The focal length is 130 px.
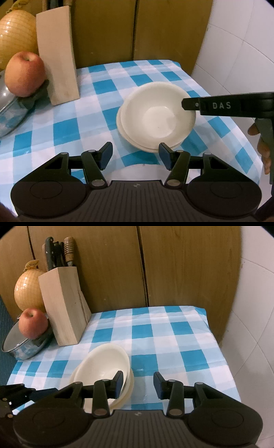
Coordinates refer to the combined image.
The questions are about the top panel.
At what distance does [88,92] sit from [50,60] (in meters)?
0.129

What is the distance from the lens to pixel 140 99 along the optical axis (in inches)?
8.32

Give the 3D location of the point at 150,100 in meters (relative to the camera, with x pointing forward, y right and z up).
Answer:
(0.215, 0.021, 0.026)

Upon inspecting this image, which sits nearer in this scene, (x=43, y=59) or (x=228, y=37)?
(x=43, y=59)

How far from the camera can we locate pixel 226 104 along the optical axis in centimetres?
9.5

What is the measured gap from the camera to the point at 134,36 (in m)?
0.386

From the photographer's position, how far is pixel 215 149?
0.767 feet

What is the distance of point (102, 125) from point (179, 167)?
0.194m

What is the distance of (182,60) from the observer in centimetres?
54.6

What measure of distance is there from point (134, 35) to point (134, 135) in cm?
36.5

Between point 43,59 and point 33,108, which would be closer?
point 43,59

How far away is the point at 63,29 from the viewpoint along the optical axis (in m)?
0.178

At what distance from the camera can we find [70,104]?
10.64 inches

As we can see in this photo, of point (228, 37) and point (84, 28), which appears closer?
point (84, 28)

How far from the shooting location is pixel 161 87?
20.9 centimetres

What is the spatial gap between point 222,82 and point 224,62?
3.89 inches

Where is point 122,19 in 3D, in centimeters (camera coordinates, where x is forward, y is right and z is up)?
(32.0, -5.0, 31.0)
